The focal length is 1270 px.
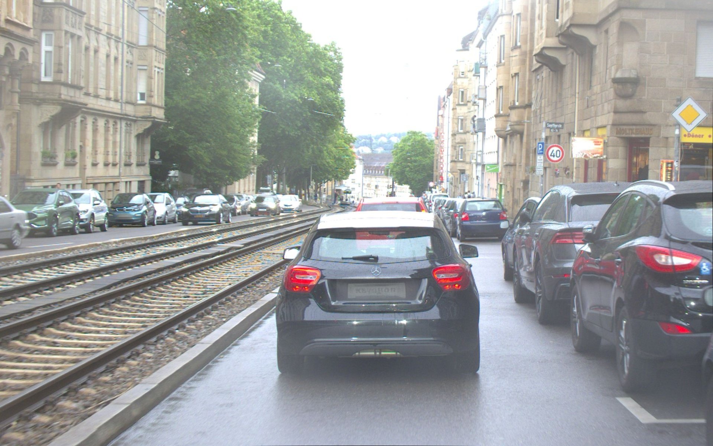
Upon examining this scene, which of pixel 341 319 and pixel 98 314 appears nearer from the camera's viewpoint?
pixel 341 319

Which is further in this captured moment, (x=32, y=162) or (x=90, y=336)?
(x=32, y=162)

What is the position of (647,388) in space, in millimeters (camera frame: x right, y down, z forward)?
(2244, 1288, 9735)

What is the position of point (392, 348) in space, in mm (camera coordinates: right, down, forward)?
(309, 1047, 10335)

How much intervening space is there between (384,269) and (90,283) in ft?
40.2

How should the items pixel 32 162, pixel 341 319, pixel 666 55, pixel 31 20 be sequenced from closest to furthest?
pixel 341 319 < pixel 666 55 < pixel 31 20 < pixel 32 162

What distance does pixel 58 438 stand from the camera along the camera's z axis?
8.34 m

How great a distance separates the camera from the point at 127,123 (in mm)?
72745

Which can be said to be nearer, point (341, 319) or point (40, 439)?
point (40, 439)

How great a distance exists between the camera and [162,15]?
252 ft

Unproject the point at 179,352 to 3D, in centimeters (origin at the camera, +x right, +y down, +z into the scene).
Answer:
(-174, 133, 1270)

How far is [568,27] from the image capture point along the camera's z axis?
2069 inches

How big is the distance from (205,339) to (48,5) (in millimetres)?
45209

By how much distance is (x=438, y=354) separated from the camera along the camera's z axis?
403 inches

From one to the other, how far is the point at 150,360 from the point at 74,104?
46.4 metres

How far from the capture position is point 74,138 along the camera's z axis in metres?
61.1

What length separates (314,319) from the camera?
10.4 m

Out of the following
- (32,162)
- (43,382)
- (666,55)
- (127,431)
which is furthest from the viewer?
(32,162)

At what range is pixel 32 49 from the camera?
51011mm

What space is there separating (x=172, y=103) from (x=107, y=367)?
2735 inches

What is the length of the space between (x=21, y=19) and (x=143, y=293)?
32.1 meters

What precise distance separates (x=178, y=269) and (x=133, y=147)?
49.2m

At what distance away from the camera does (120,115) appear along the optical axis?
231 feet
